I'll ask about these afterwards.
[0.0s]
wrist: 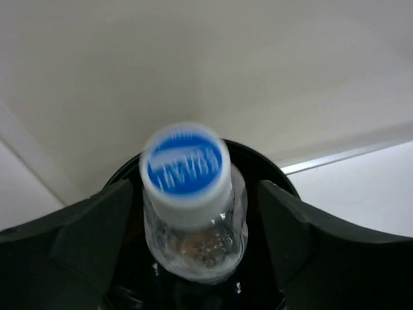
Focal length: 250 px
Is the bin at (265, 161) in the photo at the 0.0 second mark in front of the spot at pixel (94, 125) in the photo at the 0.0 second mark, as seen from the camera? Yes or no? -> yes
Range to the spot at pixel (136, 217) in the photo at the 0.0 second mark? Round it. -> 14 in
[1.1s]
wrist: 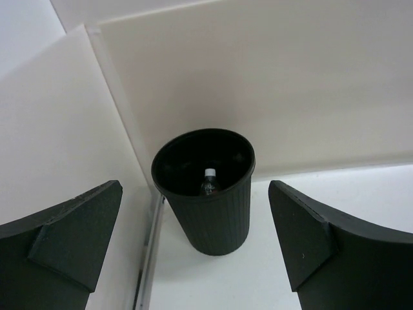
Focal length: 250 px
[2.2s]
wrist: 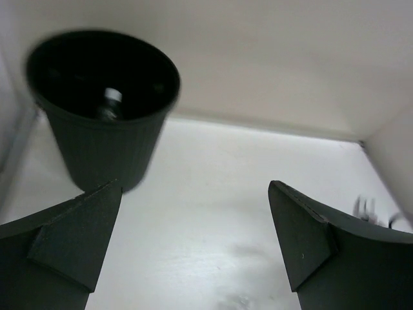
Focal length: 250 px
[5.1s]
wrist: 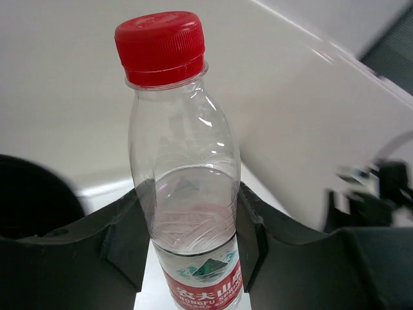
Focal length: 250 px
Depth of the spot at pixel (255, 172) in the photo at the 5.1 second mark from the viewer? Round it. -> 44 in
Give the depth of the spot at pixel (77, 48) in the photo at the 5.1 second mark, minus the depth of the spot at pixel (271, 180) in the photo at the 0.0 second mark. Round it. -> 3 in
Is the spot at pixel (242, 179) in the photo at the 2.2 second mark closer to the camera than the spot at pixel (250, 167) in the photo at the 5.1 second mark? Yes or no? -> yes
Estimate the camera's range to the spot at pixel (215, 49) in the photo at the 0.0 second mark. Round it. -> 14 in
